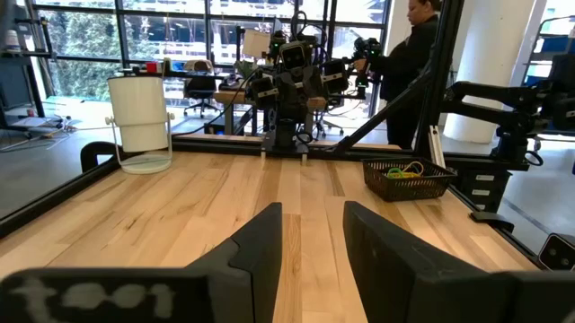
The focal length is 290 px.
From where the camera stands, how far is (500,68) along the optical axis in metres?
3.514

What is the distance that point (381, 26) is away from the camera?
13.651 feet

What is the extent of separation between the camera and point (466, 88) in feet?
2.507

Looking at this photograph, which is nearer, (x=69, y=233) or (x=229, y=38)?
(x=69, y=233)

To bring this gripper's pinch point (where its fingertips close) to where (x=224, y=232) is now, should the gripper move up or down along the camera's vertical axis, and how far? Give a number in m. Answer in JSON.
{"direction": "down", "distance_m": 0.082}

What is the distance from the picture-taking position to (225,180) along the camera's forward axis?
1.995 feet

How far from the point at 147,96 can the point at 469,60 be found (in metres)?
4.208

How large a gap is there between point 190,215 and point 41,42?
4604 mm

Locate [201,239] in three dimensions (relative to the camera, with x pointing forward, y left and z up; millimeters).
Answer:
(414, 125, -106)

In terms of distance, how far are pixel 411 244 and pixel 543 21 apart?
500.7cm

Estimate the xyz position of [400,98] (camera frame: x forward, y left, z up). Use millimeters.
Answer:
(740, -283, 169)

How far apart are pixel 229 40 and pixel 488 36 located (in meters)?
3.298

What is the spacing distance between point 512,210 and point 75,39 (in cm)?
540.9

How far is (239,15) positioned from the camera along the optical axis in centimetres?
396.0

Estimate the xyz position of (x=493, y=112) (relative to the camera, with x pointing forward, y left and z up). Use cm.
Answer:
(75.6, -53.6, 13.7)

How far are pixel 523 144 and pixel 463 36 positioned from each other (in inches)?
150.93

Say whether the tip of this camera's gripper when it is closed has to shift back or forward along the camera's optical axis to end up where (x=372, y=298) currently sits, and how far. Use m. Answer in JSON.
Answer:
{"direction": "back", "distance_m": 0.028}

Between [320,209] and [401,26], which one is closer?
[320,209]

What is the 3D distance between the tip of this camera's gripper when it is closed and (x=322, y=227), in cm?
36.0

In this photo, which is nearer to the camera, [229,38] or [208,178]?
[208,178]

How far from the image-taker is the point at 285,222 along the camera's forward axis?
1.541 ft

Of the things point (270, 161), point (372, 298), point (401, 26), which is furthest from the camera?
point (401, 26)

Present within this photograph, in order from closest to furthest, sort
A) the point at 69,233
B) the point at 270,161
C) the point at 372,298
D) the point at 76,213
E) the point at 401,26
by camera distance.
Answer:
the point at 372,298 → the point at 69,233 → the point at 76,213 → the point at 270,161 → the point at 401,26

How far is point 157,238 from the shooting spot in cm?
41.1

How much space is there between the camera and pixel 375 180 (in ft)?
1.882

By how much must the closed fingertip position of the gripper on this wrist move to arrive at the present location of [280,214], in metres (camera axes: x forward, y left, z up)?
(-0.010, 0.013, 0.002)

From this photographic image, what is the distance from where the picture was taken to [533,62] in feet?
12.263
